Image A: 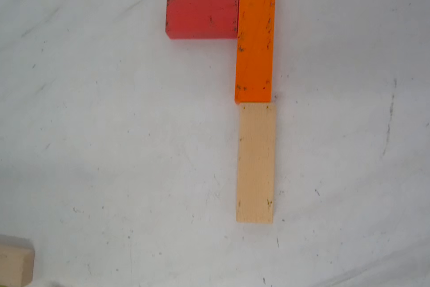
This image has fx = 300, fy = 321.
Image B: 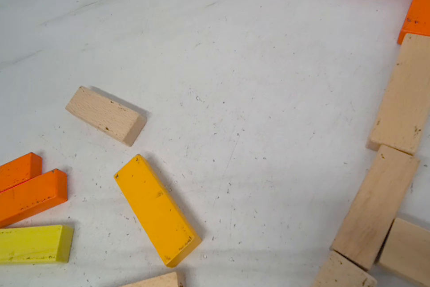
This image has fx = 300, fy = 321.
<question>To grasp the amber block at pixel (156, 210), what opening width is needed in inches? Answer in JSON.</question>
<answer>{"answer_in": 1.2}</answer>
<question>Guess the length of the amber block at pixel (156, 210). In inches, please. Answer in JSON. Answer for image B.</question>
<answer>{"answer_in": 3.6}</answer>
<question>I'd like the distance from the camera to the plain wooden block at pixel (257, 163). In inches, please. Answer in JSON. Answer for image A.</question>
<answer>{"answer_in": 9.3}</answer>
